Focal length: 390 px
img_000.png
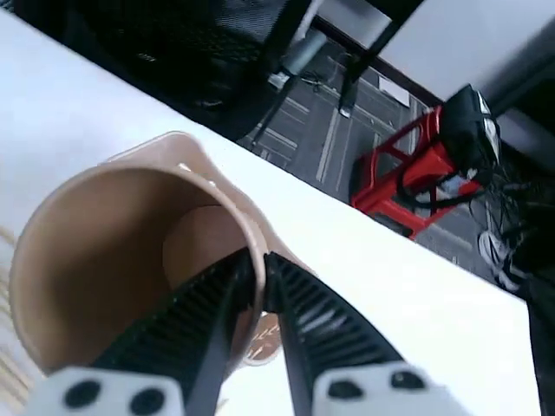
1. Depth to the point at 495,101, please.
The z-distance from the camera to the point at 495,101 is 208 cm.
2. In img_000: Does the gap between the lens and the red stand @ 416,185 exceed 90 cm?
yes
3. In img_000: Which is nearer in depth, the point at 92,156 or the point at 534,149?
Of the two, the point at 92,156 and the point at 534,149, the one nearest the camera is the point at 92,156.
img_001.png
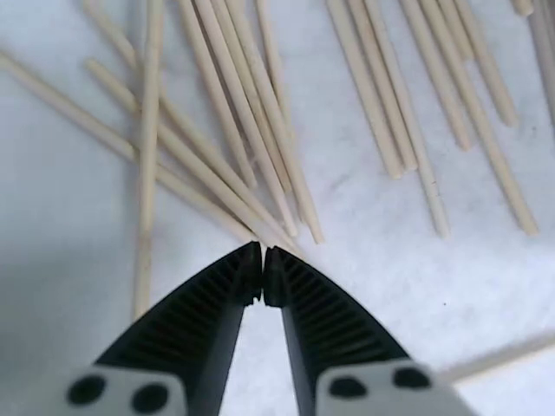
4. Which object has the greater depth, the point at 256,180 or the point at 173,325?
Seen from the camera, of the point at 256,180 and the point at 173,325 the further one is the point at 256,180.
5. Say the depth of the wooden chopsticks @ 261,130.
The z-distance from the camera to the wooden chopsticks @ 261,130 is 17 cm.
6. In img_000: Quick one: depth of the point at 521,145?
The range from the camera to the point at 521,145 is 222 cm.
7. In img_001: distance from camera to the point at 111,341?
From the lens, the point at 111,341 is about 16 cm away.
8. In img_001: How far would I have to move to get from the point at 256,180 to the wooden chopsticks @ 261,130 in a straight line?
distance from the point at 256,180 to the wooden chopsticks @ 261,130 is roughly 2 cm
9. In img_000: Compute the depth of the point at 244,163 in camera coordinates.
The distance from the camera to the point at 244,163 is 48 cm.
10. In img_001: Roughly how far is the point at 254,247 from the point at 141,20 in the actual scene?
The segment joining the point at 254,247 and the point at 141,20 has a length of 10 cm.
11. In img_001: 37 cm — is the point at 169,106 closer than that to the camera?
yes
